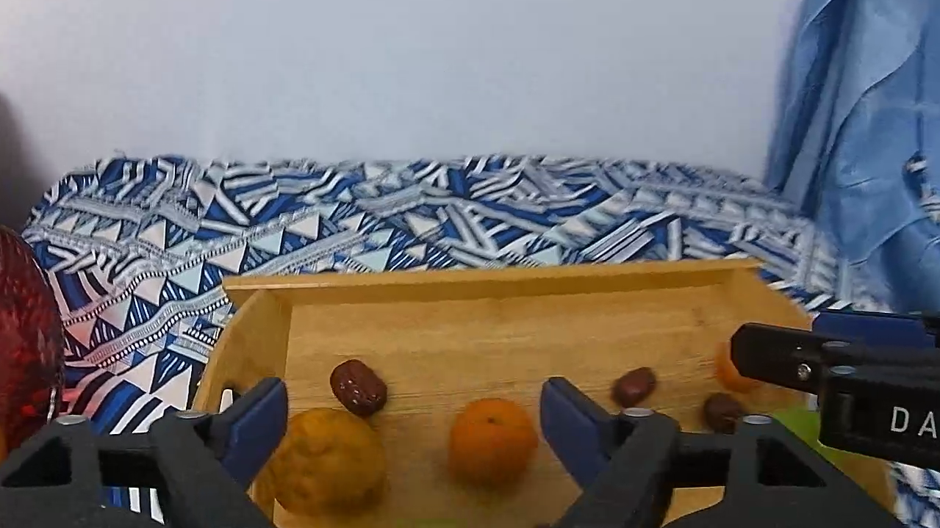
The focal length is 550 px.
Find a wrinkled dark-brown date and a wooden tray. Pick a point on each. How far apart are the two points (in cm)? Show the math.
Wrinkled dark-brown date: pixel (356, 388), depth ≈ 27.0 cm
Wooden tray: pixel (447, 338), depth ≈ 32.0 cm
Gap across the image ≈ 5.1 cm
Depth gap = 32.0 − 27.0 = 5.0 cm
Total distance = √(gap across the image² + depth gap²) = √(5.1² + 5.0²) = 7.1 cm
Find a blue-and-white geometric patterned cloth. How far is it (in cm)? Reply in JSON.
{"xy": [136, 242], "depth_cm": 40.4}
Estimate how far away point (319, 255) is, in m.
0.401
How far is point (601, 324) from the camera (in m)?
0.331
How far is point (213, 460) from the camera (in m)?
0.081
